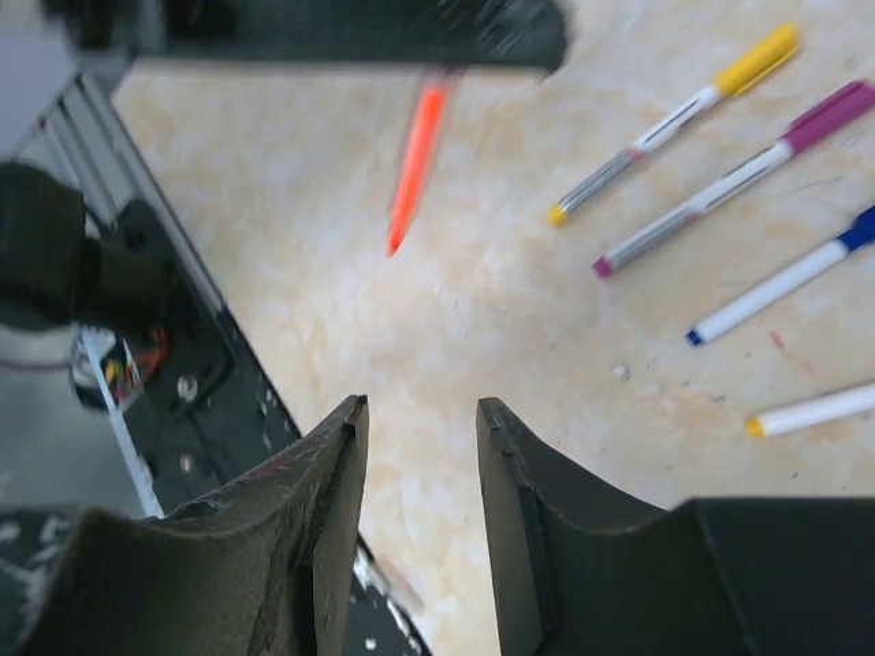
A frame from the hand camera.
How far do the fingertips need to slide left or right to match up with the blue pen near (857, 235)? (in cm) Roughly is fine. right 18 cm
Looking at the gripper, is the part-hidden yellow pen near (775, 48) off to its left or its right? right
side-to-side offset of the magenta-capped pen near (852, 101) from fingertips
(in cm) Roughly is fine. right 18 cm
Is the orange pen near (429, 110) less than 10 cm from the gripper's fingertips? yep
Robot, how far forward along the approach axis is the part-hidden yellow pen near (775, 48) from your fingertips? (in cm) Roughly is fine. 18 cm
